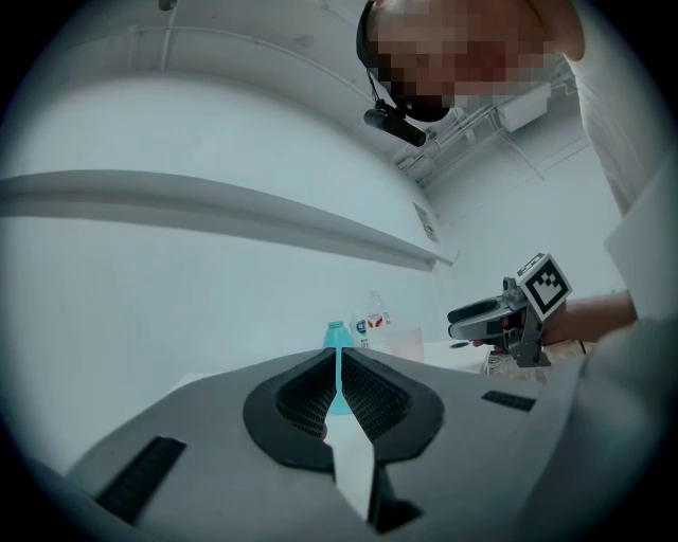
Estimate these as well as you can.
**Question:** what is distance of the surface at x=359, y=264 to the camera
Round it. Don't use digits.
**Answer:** One hundred nine centimetres

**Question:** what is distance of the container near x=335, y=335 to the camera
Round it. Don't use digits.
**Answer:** Twenty-four centimetres

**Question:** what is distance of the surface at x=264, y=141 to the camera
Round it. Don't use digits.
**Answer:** Seventy-six centimetres

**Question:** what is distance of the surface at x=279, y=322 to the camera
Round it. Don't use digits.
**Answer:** Sixty-six centimetres

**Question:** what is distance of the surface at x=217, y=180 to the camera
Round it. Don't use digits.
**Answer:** Fifty-three centimetres

